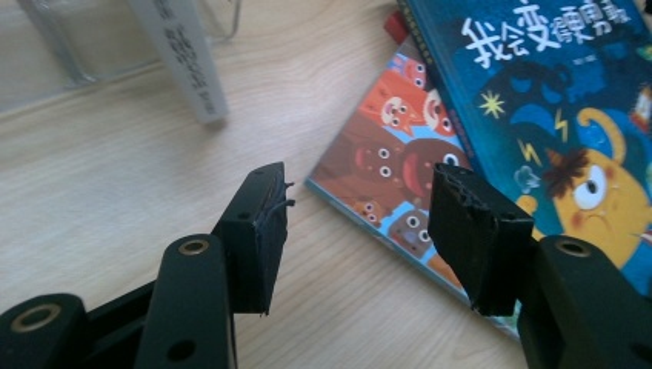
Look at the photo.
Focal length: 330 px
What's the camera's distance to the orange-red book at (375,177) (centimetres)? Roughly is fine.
~17 centimetres
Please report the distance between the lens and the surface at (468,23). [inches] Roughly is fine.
~8 inches
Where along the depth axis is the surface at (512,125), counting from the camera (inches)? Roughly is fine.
~8 inches
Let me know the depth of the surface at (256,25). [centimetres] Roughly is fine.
~19 centimetres
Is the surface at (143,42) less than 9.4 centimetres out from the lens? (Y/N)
N
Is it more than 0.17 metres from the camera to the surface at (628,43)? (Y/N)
Y
